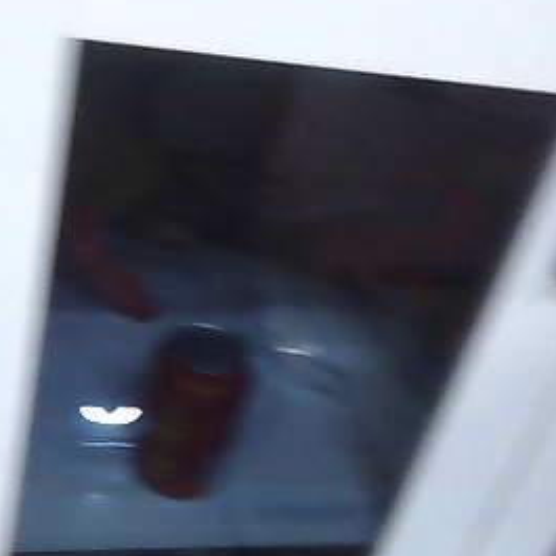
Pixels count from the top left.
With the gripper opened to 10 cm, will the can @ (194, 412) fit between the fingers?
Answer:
yes
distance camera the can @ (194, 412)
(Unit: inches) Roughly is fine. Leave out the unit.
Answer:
24
